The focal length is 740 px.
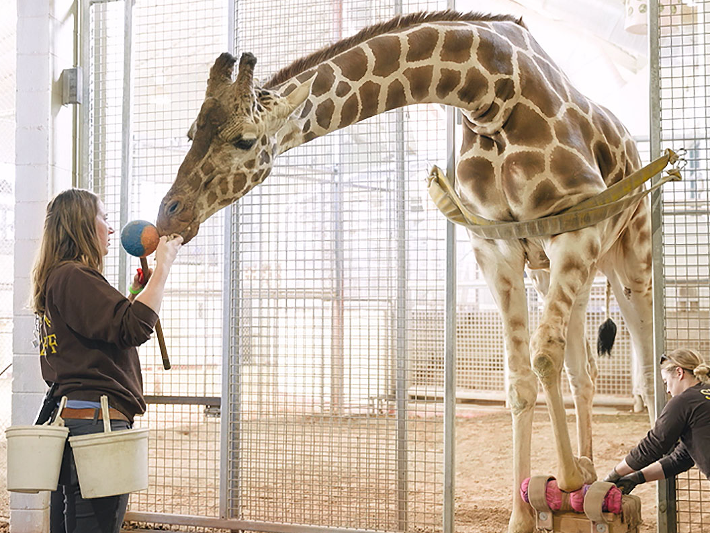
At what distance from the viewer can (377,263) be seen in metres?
4.35

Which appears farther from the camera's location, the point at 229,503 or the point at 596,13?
the point at 596,13

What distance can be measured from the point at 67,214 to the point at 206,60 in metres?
2.94

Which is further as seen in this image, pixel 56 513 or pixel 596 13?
pixel 596 13

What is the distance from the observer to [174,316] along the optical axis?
17.9ft

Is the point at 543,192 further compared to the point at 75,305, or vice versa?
the point at 543,192

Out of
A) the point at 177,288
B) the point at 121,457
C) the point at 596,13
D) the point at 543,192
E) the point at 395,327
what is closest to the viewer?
the point at 121,457

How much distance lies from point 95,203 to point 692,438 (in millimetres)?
2609

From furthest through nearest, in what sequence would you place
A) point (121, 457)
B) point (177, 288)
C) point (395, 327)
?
1. point (177, 288)
2. point (395, 327)
3. point (121, 457)

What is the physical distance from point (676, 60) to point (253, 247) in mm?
5553

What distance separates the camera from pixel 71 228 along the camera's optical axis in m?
2.65

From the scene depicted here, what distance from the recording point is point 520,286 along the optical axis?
10.9 feet

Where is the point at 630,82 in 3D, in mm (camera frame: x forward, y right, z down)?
(11096, 4093, -2736)

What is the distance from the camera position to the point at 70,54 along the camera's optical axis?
457 cm

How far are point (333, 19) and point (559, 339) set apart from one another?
238 cm

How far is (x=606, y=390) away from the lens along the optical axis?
29.9ft

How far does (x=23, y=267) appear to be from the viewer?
171 inches

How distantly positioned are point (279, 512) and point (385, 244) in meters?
1.80

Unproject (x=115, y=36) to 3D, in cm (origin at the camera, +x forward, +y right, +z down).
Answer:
(472, -152, -146)

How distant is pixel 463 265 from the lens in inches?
453

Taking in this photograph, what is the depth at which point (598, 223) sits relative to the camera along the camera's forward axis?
119 inches

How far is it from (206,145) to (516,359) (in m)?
1.55

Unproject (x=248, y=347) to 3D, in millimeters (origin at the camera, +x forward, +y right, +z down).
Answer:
(4356, -625, 476)
